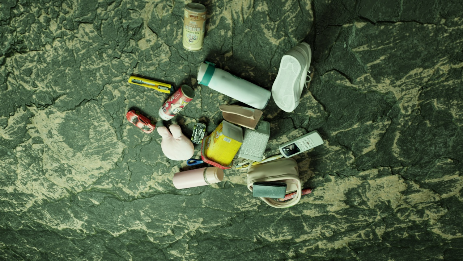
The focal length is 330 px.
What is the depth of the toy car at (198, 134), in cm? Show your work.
Edges: (200, 122), (196, 143)
Real span parallel to the image plane ~ 7.5 cm
Apparent span = sqrt((200 - 196)**2 + (143 - 122)**2) = 21 px
Depth = focal length * real span / apparent span = 330 * 7.5 / 21 = 117.9 cm
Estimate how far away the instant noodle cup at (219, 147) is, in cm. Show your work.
Edges: (232, 123), (211, 164)
Real span parallel to the image plane ~ 14.9 cm
Apparent span = sqrt((232 - 211)**2 + (164 - 123)**2) = 46 px
Depth = focal length * real span / apparent span = 330 * 14.9 / 46 = 106.9 cm
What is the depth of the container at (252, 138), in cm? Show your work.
Edges: (261, 120), (250, 159)
Real span parallel to the image plane ~ 13.7 cm
Apparent span = sqrt((261 - 250)**2 + (159 - 120)**2) = 41 px
Depth = focal length * real span / apparent span = 330 * 13.7 / 41 = 110.3 cm
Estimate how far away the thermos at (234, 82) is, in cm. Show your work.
Edges: (198, 70), (268, 100)
Real span parallel to the image plane ~ 23.0 cm
Apparent span = sqrt((268 - 198)**2 + (100 - 70)**2) = 76 px
Depth = focal length * real span / apparent span = 330 * 23.0 / 76 = 99.9 cm
